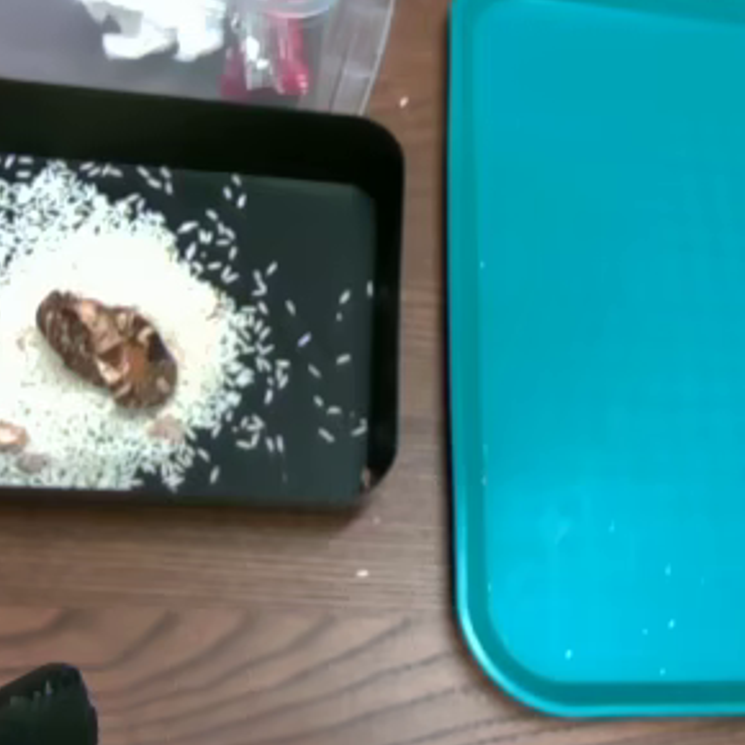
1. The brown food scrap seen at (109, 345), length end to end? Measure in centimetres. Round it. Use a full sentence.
Measured end to end, the brown food scrap seen at (109, 345) is approximately 6 cm.
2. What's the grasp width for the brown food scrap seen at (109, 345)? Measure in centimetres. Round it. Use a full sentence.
The brown food scrap seen at (109, 345) has a width of 4 cm.
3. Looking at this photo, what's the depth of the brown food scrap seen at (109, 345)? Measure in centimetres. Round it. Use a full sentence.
The distance from the camera to the brown food scrap seen at (109, 345) comes out to 34 cm.
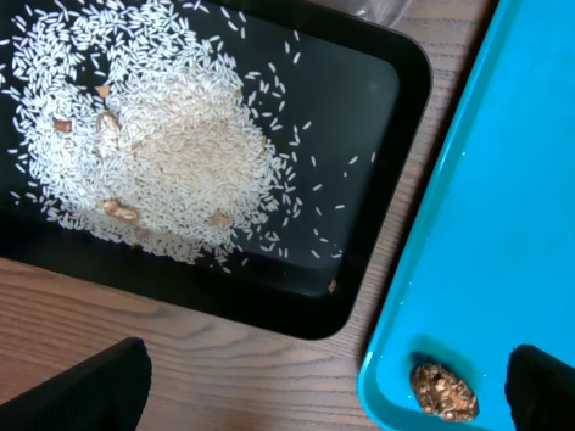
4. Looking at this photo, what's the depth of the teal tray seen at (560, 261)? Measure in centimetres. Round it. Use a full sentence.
The distance from the camera to the teal tray seen at (560, 261) comes out to 27 cm.
